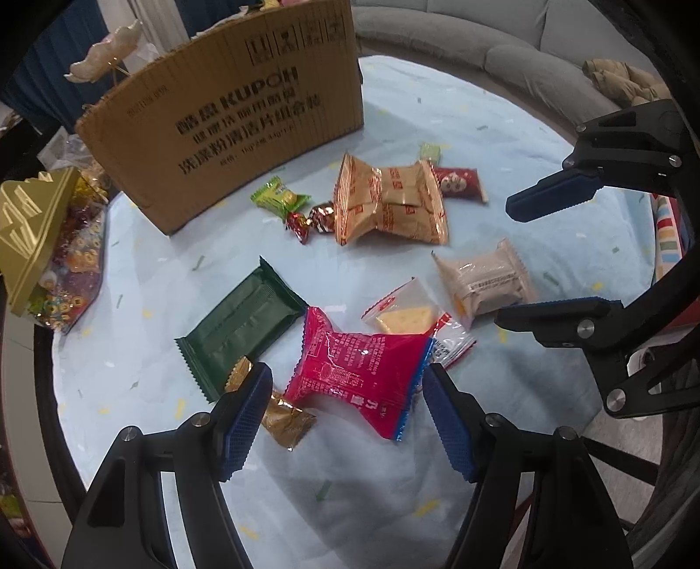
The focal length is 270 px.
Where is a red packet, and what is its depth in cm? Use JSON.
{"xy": [358, 363], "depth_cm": 12.5}
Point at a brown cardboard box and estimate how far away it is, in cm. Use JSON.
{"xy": [227, 110], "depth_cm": 15.4}
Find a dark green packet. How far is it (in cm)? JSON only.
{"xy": [245, 328], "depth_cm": 16.0}
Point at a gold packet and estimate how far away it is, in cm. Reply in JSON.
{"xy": [280, 416], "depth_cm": 13.6}
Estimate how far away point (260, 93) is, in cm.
15.7
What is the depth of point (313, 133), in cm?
21.8
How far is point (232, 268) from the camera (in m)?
0.190
